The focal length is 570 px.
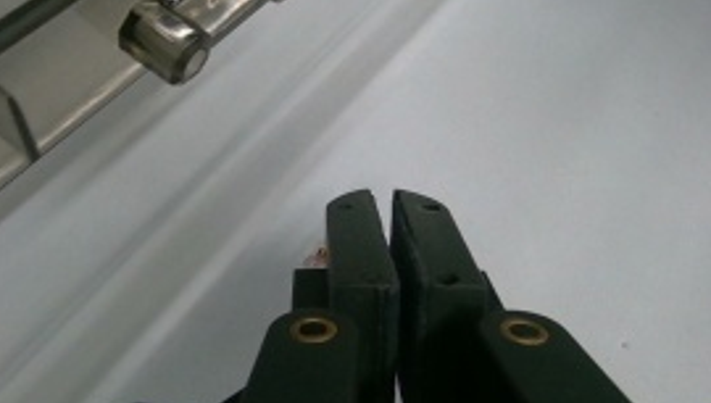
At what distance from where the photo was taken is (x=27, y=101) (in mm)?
77

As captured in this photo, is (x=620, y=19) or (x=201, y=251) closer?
(x=201, y=251)

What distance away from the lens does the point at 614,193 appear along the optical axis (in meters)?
0.153

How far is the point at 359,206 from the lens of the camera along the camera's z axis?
0.336 feet

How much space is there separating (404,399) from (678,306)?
93 millimetres

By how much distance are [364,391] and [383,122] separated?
84mm

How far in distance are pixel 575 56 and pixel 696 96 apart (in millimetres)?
39

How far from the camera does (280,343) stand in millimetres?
68

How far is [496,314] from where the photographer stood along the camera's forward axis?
7.5 cm

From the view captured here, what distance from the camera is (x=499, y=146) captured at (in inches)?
5.98

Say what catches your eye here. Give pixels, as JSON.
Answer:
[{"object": "ring", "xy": [309, 254]}]

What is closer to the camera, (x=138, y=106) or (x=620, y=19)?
(x=138, y=106)

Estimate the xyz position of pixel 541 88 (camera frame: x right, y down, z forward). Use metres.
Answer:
(0.052, -0.032, 0.164)

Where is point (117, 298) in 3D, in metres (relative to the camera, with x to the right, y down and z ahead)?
(-0.049, 0.020, 0.114)

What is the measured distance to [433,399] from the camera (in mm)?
79

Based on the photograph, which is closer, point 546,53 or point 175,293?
point 175,293

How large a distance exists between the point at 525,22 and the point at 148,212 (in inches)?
4.84

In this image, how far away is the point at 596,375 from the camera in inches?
2.51
